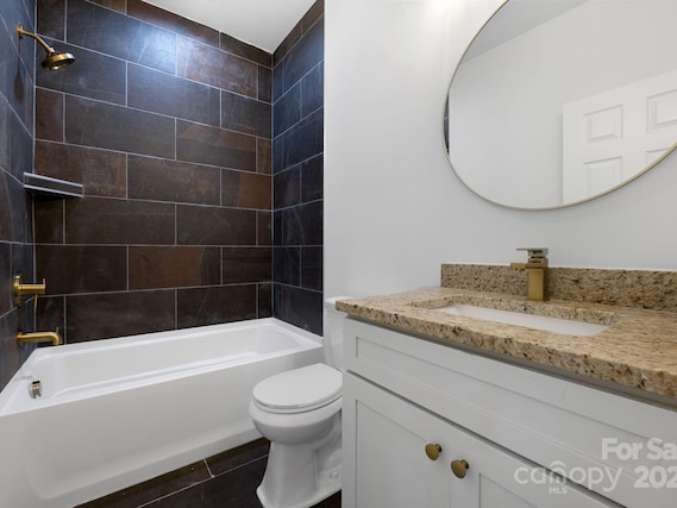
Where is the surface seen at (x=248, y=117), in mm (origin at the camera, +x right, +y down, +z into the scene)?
(-717, -1088, 2587)

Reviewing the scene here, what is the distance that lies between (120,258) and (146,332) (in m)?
0.52

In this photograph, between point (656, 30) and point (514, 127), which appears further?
point (514, 127)

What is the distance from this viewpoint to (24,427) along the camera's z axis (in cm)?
131

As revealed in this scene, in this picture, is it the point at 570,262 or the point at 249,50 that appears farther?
the point at 249,50

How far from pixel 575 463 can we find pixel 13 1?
263 centimetres

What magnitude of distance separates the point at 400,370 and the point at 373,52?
1689mm

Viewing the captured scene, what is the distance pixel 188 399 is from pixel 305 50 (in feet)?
7.74

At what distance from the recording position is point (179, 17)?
230 cm

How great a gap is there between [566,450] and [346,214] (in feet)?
5.14

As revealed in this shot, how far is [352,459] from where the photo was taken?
986 mm

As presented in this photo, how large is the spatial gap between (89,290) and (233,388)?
1121 mm

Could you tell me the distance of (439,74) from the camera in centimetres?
142

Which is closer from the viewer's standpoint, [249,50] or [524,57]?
[524,57]

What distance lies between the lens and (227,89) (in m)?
2.49

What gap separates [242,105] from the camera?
2.56 meters

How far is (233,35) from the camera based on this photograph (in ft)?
8.16

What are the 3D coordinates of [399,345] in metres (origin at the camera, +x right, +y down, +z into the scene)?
(0.15, 0.23, 0.82)

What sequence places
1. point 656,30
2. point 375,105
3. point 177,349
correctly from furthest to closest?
point 177,349, point 375,105, point 656,30

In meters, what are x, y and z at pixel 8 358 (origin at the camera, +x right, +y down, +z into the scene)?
(-1.45, 0.46, 1.45)

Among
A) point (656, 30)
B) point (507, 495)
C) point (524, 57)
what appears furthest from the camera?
point (524, 57)

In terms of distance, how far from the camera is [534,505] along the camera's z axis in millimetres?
574

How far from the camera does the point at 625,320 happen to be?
0.73 metres
